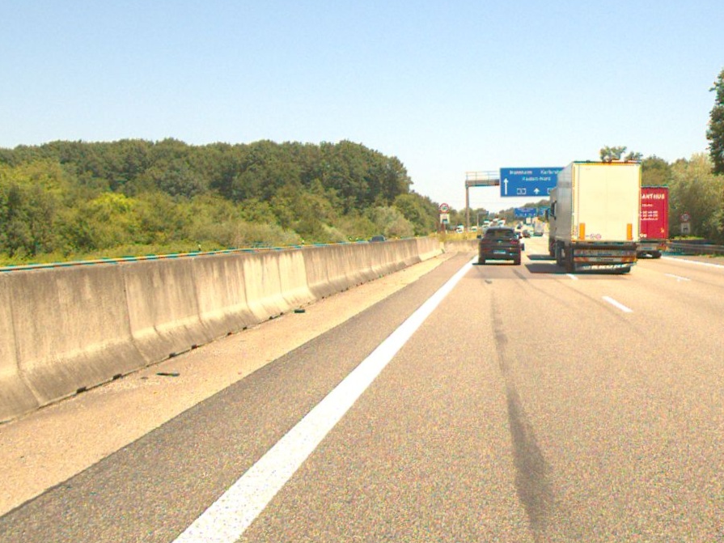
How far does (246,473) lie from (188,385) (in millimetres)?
5169

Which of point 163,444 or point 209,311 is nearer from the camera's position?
point 163,444

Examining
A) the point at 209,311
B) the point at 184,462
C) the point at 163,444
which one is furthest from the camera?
the point at 209,311

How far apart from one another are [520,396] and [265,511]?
524 centimetres

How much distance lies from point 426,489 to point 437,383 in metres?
5.28

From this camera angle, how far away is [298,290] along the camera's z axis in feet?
91.1

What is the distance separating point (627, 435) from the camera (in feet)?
32.2

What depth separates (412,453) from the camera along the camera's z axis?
9026 millimetres

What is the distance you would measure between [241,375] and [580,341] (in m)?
5.80

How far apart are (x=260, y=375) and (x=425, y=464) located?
18.3 feet

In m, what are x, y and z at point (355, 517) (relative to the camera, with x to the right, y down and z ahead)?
(-0.03, 1.26, 7.11)

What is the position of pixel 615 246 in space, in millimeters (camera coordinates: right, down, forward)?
(9805, -912, 50008)

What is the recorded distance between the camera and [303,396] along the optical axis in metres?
12.3

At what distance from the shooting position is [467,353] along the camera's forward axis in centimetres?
1640

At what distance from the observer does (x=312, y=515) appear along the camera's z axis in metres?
7.19

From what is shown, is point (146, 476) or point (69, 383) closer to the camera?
point (146, 476)

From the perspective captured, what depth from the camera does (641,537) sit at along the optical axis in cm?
649

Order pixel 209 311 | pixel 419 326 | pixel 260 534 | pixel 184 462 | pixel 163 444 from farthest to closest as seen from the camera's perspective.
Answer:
pixel 419 326 → pixel 209 311 → pixel 163 444 → pixel 184 462 → pixel 260 534

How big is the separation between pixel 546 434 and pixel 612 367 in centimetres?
486

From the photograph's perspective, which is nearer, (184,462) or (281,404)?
(184,462)

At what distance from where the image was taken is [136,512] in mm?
7312

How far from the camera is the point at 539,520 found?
6.96 meters

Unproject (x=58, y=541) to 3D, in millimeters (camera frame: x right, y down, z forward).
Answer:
(-1472, 1259, 6705)
